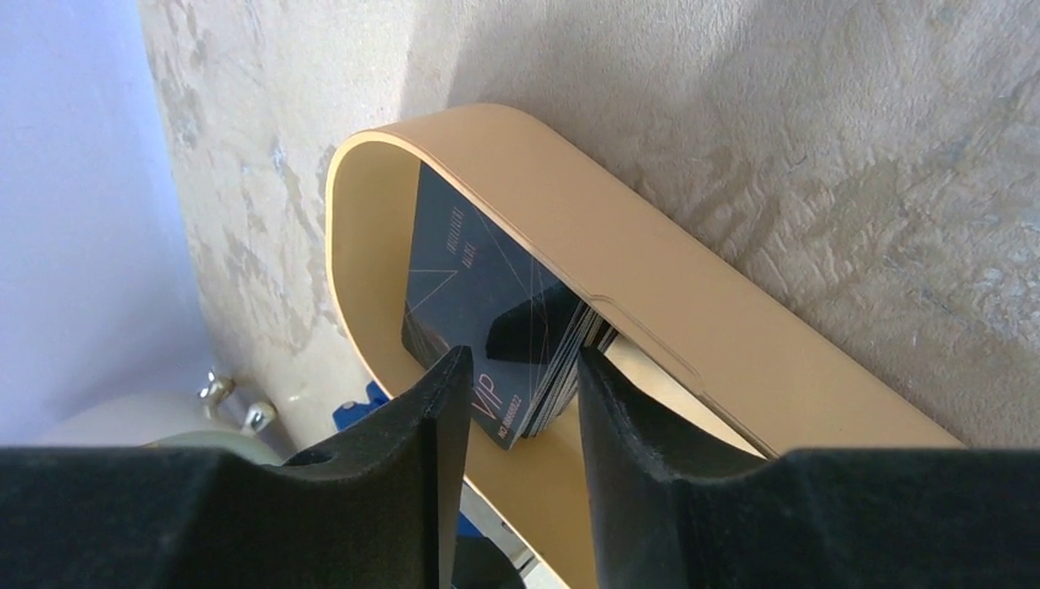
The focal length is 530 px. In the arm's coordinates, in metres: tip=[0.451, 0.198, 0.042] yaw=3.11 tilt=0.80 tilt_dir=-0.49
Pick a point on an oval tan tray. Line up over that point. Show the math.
Oval tan tray: pixel (748, 358)
Spot straight below the gripper: (524, 357)
Error right in the image: about 0.058 m
Error up in the image: about 0.030 m
Image right, in the arm's axes = (cos(yaw), sin(yaw)) = (cos(3.11), sin(3.11)) = (-1.000, 0.032)
Image up, in the arm's axes = (-sin(yaw), cos(yaw)) = (-0.032, -1.000)
Move = error right * image right + error up * image up = 0.058 * (-1.000, 0.032) + 0.030 * (-0.032, -1.000) = (-0.059, -0.028) m
Goal = tip + move = (0.451, 0.198) + (-0.059, -0.028) = (0.392, 0.170) m
Distance to move = sqrt((-0.059)^2 + (-0.028)^2) = 0.065 m
Lined up already (within 0.02 m)? 0.065 >= 0.02, so no
